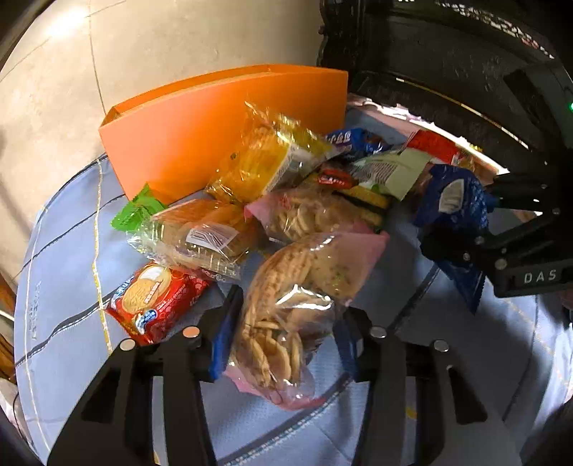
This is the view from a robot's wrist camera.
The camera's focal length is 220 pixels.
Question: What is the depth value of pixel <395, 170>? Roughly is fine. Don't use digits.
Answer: Nineteen centimetres

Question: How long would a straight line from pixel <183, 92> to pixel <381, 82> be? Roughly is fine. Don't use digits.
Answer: Forty-five centimetres

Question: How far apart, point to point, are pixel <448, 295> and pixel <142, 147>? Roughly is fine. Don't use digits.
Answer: Thirty centimetres

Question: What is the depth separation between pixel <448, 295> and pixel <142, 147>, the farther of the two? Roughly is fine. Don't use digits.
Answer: Two centimetres

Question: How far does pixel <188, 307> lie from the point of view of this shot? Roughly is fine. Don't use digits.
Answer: Thirteen centimetres

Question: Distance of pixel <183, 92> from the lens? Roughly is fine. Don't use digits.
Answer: Sixteen centimetres

